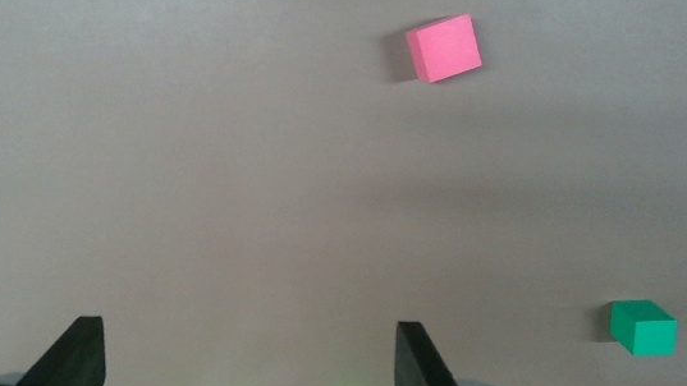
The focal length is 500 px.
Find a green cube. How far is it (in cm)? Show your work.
Pixel: (642, 327)
Endpoints: (643, 301), (643, 354)
Size in pixels = 354 − 301 = 53 px
Actual size ≈ 6.9 cm
Depth = focal length × actual size ÷ size in pixels = 500 × 6.9 ÷ 53 = 65.1 cm
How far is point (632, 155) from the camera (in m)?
0.618
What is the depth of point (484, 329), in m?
0.687
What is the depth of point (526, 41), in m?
0.593
